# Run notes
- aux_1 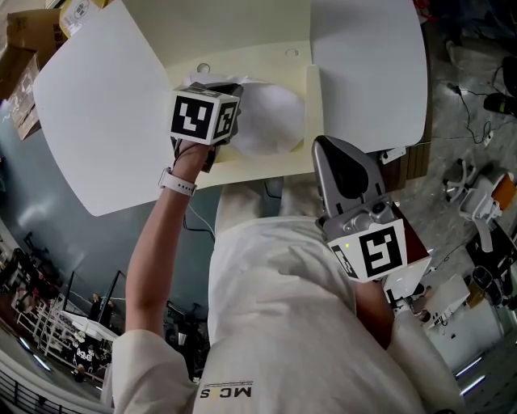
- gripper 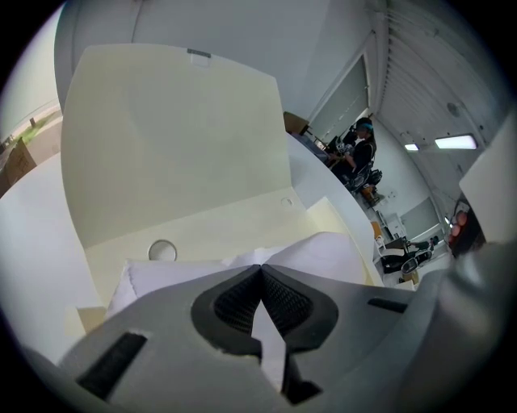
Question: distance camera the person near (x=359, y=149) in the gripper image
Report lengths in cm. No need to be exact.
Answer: 103

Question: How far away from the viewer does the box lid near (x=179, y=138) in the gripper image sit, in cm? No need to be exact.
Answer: 11

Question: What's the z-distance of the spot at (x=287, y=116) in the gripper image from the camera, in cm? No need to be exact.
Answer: 115

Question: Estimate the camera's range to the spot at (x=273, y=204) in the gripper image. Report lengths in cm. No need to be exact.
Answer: 20

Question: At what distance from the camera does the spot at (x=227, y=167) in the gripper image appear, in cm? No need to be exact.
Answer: 15

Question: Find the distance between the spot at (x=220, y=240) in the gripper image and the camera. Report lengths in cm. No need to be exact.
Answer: 13

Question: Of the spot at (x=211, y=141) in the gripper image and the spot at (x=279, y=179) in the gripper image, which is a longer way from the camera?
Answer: spot at (x=279, y=179) in the gripper image

